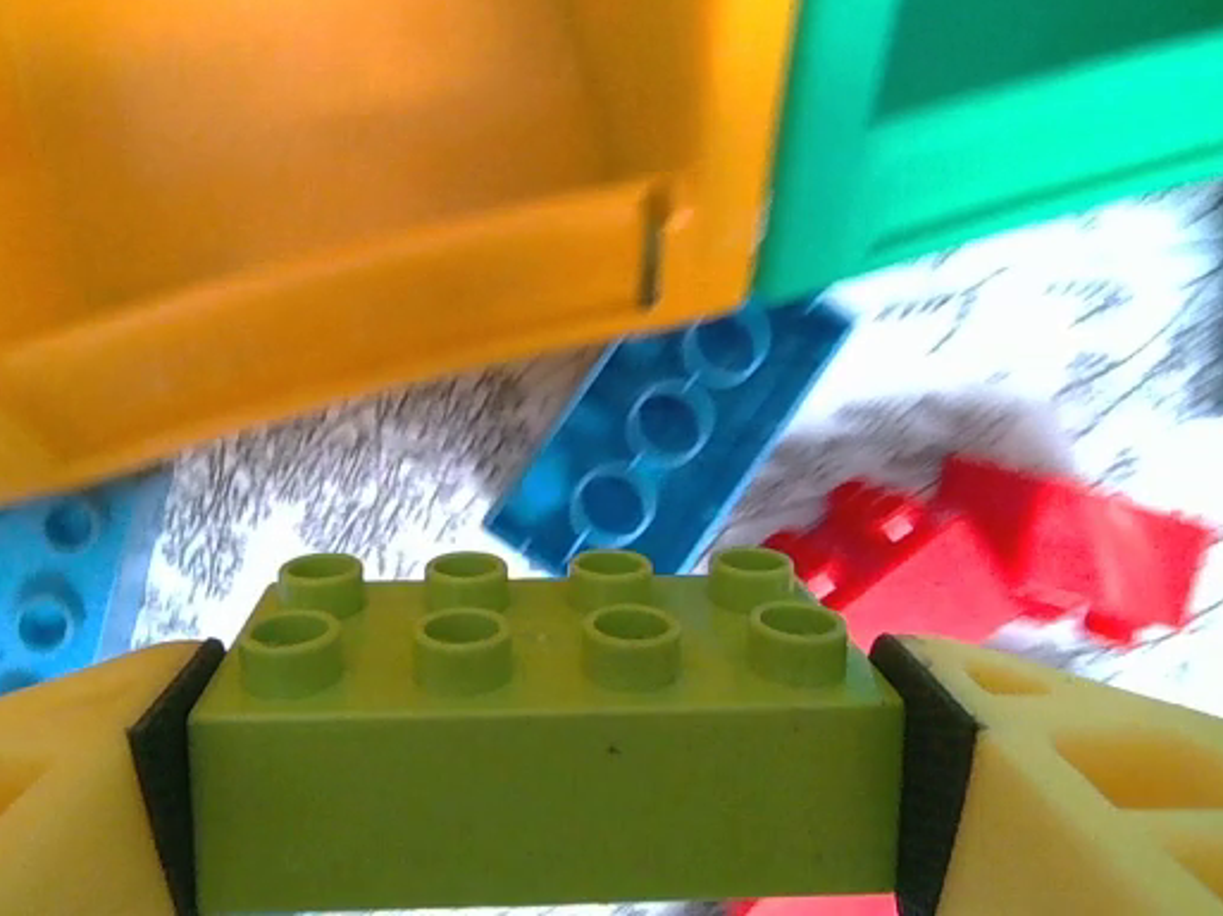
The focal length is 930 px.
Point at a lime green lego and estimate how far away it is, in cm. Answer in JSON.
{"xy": [466, 735], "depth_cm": 7.5}
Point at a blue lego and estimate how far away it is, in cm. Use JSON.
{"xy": [647, 461], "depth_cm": 15.2}
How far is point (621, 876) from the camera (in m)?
0.076
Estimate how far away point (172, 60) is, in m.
0.165
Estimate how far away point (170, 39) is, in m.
0.164
